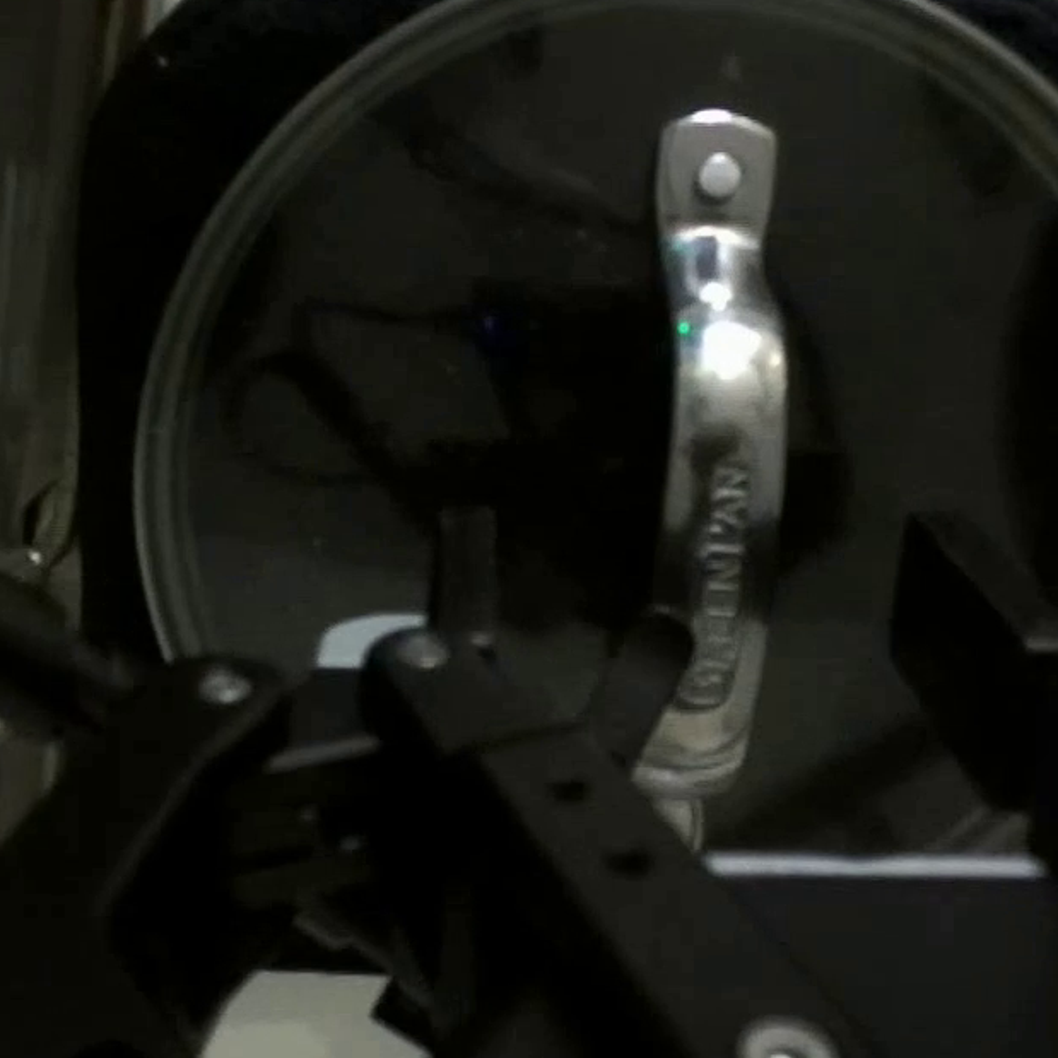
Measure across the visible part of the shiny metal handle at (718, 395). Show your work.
True span ≈ 10.1 cm
Opposite edges: (706, 793), (728, 113)
Apparent span = sqrt((728 - 706)^2 + (793 - 113)^2) = 680 px
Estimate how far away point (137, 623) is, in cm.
22.6
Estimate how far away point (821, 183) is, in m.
0.196
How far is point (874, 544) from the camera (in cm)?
20.9
